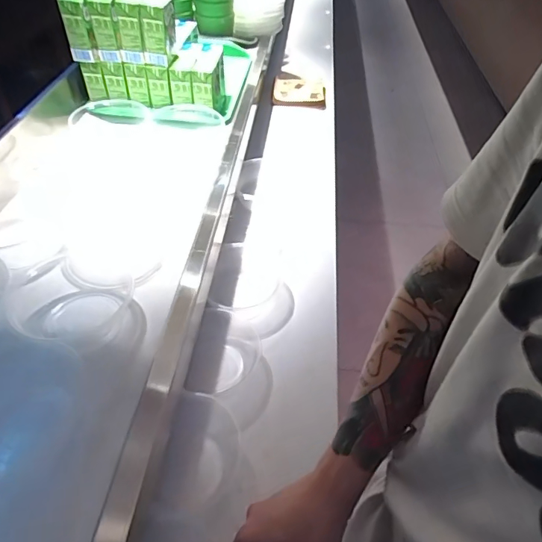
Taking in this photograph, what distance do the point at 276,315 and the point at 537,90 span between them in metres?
0.518

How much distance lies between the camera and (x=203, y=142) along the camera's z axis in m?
0.907

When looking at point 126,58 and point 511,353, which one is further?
point 126,58

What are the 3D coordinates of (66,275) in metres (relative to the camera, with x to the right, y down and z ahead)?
(-0.272, 0.004, 0.608)

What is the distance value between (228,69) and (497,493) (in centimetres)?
111.3

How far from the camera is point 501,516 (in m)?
0.268

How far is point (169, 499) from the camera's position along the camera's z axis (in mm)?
499

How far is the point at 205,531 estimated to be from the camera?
1.614ft

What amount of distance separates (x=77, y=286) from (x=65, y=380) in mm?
146

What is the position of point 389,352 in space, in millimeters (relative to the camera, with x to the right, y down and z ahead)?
(100, 68, 376)

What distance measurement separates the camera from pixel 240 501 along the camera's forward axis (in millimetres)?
520

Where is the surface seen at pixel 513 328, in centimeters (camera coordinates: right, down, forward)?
(13.7, 3.2, 24.7)

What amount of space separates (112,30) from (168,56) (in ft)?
0.329

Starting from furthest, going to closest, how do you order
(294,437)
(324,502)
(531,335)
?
(294,437), (324,502), (531,335)

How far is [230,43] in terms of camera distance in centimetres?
110.4

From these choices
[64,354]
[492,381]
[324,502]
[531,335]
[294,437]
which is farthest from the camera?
[294,437]

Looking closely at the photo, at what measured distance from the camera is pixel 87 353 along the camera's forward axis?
0.514m

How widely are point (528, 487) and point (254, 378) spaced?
399 millimetres

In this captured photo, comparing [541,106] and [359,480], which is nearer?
[541,106]

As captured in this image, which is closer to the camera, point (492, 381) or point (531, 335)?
point (531, 335)

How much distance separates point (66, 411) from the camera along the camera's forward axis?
471mm

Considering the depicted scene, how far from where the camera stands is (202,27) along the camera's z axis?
1099mm

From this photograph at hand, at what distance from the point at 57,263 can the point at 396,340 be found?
0.470 meters
